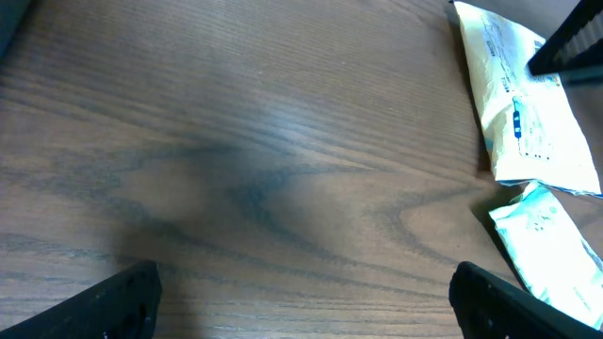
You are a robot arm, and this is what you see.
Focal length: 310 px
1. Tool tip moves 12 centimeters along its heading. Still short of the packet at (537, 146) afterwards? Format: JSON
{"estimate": true}
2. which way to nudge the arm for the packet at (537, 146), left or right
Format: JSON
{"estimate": "right"}
